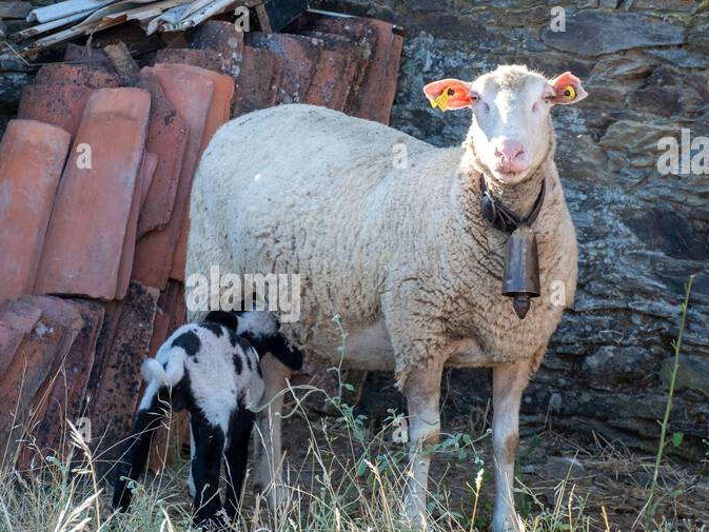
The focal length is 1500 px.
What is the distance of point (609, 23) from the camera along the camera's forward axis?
22.5 feet

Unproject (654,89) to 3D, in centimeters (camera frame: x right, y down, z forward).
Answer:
(133, -78, 680)

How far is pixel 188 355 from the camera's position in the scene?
549cm

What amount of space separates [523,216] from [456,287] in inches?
13.6

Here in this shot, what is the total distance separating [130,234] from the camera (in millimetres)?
6547

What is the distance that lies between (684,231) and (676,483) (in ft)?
3.66

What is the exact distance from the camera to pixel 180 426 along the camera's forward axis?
6.60m

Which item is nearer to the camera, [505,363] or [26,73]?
[505,363]

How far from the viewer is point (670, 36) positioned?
6740 millimetres

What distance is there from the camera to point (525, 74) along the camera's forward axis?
5171 millimetres

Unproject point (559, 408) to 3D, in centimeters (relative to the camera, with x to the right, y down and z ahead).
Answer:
(96, 67, 710)

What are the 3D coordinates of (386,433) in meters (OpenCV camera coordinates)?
(0.15, 0.79, 7.04)

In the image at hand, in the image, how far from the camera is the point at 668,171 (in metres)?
6.79

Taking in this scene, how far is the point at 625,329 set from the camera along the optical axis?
693 centimetres

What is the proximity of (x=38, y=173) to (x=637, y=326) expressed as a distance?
9.13 feet

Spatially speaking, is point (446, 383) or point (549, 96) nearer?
point (549, 96)

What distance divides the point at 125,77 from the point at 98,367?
141 cm

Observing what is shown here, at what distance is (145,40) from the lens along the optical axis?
733 centimetres

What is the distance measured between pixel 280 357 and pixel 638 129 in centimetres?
204

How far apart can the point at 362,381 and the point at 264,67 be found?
5.12ft

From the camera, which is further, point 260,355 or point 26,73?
point 26,73
